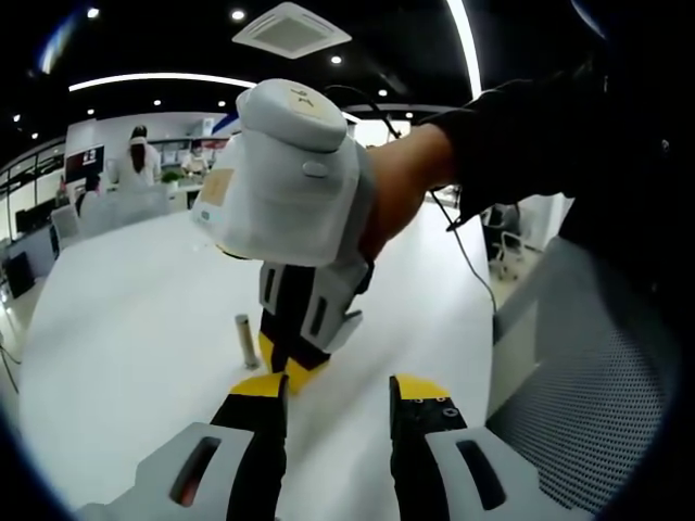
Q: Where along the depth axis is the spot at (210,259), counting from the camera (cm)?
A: approx. 41 cm
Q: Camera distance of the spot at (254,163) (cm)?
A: approx. 7 cm
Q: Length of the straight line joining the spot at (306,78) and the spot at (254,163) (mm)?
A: approx. 4788 mm
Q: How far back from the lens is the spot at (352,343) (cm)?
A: approx. 25 cm
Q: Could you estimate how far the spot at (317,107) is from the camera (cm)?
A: approx. 7 cm
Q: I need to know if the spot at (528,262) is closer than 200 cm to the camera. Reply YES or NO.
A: NO
